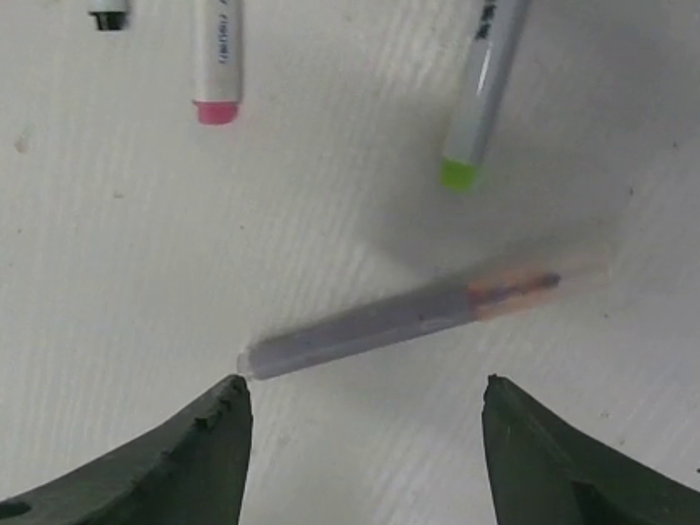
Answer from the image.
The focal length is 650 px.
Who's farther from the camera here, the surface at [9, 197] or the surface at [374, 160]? The surface at [9, 197].
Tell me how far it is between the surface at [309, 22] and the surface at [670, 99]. 10 centimetres.
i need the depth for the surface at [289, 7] 18 centimetres.
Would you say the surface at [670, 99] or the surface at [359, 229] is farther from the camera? The surface at [359, 229].
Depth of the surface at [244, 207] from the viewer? 20 centimetres.
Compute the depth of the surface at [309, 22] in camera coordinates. 18 centimetres.
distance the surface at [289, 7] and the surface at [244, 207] 6 centimetres.
